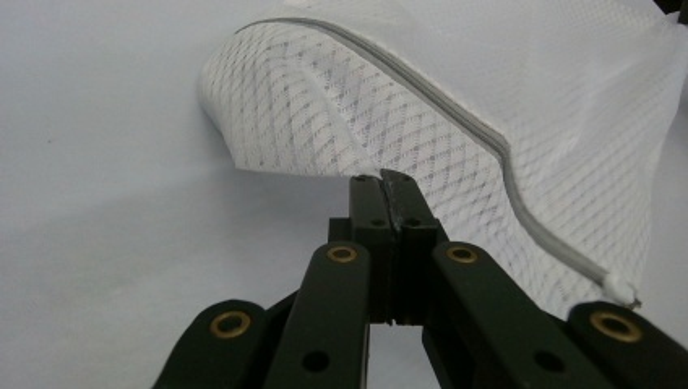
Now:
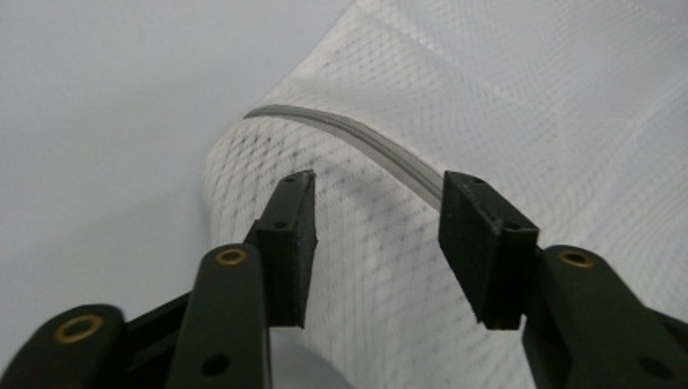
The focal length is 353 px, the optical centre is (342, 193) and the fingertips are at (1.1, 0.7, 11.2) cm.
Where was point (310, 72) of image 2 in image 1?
[297, 5]
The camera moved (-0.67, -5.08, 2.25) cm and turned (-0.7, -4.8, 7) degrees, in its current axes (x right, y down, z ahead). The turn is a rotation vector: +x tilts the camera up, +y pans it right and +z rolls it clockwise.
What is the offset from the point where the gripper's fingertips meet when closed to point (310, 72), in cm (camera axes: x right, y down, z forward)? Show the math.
Same point in image 1: (297, 5)
Lens distortion: small
With the camera's turn undone = (297, 5) rotated by (0.7, 4.8, -7) degrees = (304, 6)
Shift in y = 6 - 72 = -66 px
Pixels from centre = 6 - 193 = -187 px
Depth = (focal length * move down - pixels from centre * move ahead) / shift = (353 * (-5.08) - (-187) * 2.25) / (-66) = (-1793.24 - (-420.75)) / (-66) = -1372.49 / (-66) = 20.8 cm
Right of the camera = (x - centre x) * depth / focal length = (310 - 342) * 20.8 / 353 = -1.9 cm
Down from the camera = (y - centre y) * depth / focal length = (72 - 193) * 20.8 / 353 = -7.1 cm
Offset = (right, down, depth) - fingertips = (-1.9, -7.1, 20.8) - (1.1, 0.7, 11.2) = (-3.0, -7.8, 9.6) cm
Between the fingers? no
